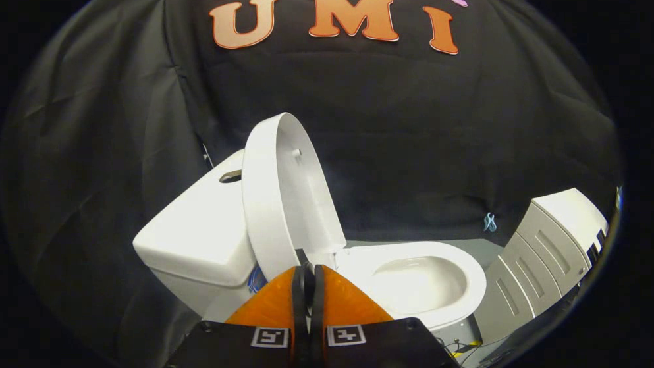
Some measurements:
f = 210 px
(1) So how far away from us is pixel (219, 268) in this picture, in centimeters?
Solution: It's roughly 15.4 cm from the lens.
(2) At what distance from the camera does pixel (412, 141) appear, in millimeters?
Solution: Roughly 972 mm from the viewpoint.
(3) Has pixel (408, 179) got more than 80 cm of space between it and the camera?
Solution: Yes
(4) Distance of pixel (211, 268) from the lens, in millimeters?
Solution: Roughly 155 mm from the viewpoint.
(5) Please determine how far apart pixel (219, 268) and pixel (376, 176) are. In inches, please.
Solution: Looks like 40.6 in.
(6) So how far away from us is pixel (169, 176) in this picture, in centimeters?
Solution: I'd say 77.2 cm.
